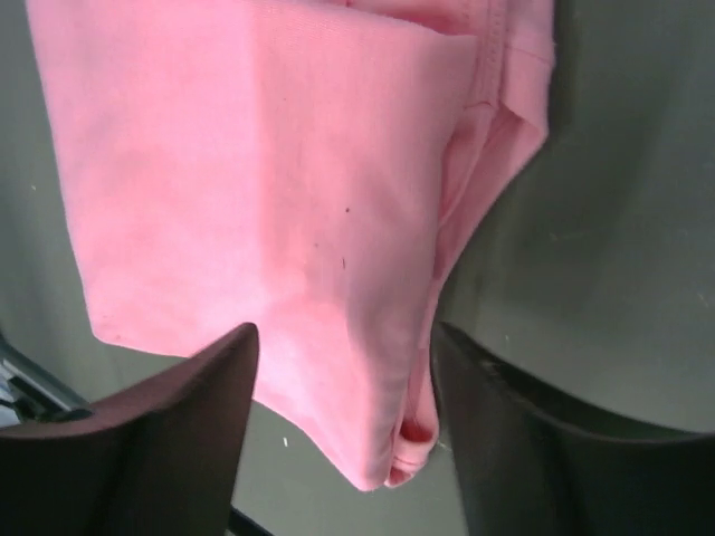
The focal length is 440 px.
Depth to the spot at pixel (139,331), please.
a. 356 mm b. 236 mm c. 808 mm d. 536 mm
b
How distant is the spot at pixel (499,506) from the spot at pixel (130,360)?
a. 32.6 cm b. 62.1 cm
a
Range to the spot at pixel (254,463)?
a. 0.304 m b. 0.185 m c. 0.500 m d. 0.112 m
a
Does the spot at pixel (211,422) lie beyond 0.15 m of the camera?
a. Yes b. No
b
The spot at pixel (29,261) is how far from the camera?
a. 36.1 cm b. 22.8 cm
a
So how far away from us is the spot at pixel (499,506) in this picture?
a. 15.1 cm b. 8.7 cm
b
